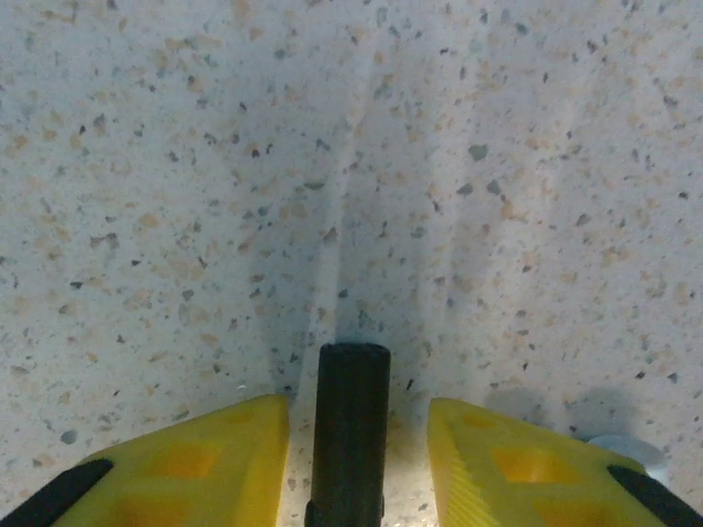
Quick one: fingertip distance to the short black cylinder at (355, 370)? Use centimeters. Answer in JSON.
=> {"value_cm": 1.5}
